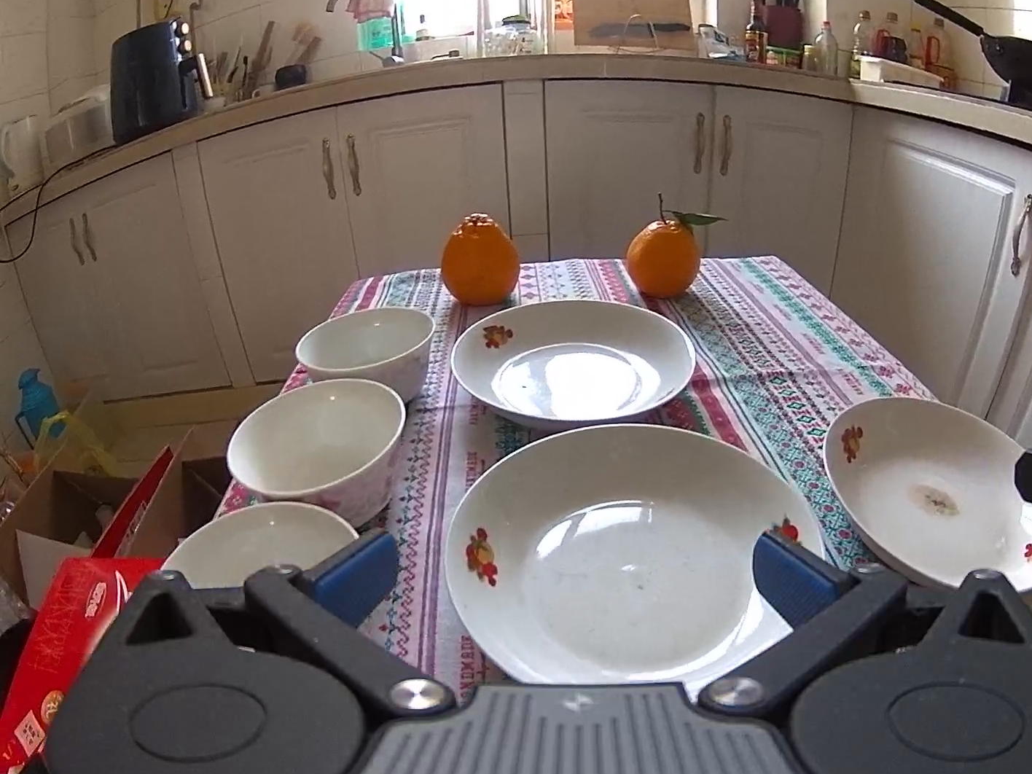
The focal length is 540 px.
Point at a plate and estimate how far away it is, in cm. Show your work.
Position in the image: (552, 365)
Opposite edges: (454, 374), (694, 353)
Apparent size = sqrt((694 - 454)^2 + (374 - 353)^2) = 241 px
True size ≈ 18.0 cm
Depth = focal length * true size / apparent size = 540 * 18.0 / 241 = 40.3 cm
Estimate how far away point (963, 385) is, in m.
0.867
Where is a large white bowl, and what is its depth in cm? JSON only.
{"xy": [321, 444], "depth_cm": 32.3}
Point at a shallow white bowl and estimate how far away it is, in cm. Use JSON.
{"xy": [354, 345], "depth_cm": 41.9}
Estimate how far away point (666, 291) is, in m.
0.561
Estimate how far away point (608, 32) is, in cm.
128.9
